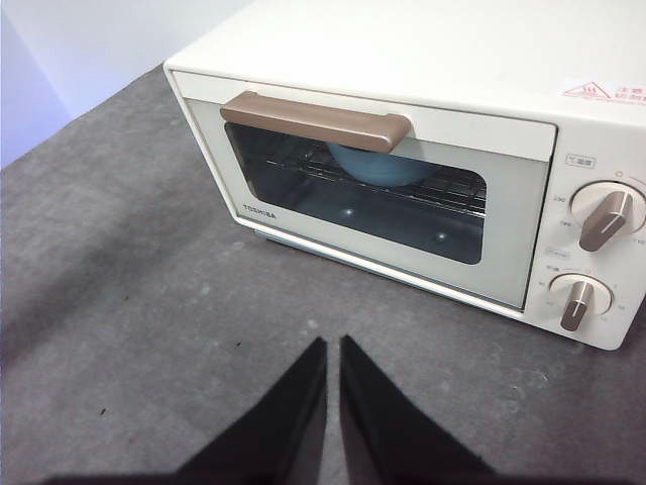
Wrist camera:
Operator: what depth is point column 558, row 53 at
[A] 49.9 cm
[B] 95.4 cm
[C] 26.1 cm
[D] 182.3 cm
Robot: C
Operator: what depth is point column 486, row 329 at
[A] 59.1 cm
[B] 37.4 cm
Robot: B
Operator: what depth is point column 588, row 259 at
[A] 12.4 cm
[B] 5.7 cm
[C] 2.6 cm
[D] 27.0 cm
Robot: D
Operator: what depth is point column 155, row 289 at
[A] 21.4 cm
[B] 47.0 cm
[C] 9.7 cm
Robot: B
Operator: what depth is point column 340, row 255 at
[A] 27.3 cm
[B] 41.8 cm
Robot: B
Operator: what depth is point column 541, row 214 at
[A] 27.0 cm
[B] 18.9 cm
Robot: A
